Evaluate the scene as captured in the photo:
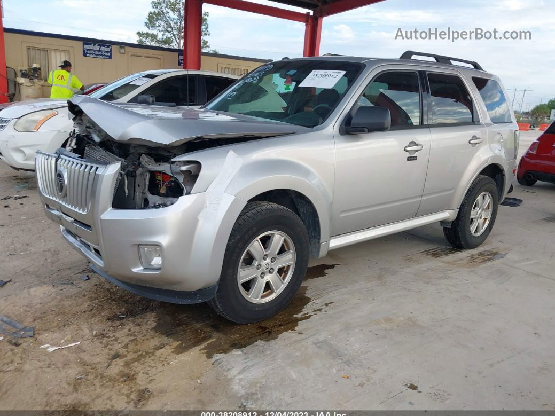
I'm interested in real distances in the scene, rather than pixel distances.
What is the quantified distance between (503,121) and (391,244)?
1.87m

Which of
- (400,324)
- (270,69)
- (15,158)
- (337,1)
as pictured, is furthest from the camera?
(337,1)

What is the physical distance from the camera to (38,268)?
3.92m

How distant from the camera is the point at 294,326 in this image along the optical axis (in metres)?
3.14

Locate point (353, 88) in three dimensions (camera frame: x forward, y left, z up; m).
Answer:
(3.52, -0.60, 0.93)

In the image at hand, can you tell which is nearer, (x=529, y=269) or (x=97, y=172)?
(x=97, y=172)

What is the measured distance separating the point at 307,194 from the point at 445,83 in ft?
7.24

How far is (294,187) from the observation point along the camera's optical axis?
120 inches

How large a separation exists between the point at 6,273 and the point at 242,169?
2448 millimetres

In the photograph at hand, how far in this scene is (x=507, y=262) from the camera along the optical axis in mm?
4622

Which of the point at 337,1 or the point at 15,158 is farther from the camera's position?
the point at 337,1

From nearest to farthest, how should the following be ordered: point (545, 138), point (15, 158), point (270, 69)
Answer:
point (270, 69), point (15, 158), point (545, 138)

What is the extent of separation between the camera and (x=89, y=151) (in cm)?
317

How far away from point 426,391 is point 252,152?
5.65 ft

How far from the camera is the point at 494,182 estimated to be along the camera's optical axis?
195 inches

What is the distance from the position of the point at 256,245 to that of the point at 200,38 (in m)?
13.2

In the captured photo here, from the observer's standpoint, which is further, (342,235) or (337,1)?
(337,1)

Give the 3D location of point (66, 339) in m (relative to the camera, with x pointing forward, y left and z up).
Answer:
(2.87, 1.34, -0.84)

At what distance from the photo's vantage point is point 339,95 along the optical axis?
11.6 feet

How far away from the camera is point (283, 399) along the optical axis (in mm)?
2379

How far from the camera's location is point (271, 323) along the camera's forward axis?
10.4ft

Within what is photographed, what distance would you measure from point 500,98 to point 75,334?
4855 millimetres

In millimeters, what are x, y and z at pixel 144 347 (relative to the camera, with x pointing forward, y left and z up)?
(2818, 831, -871)
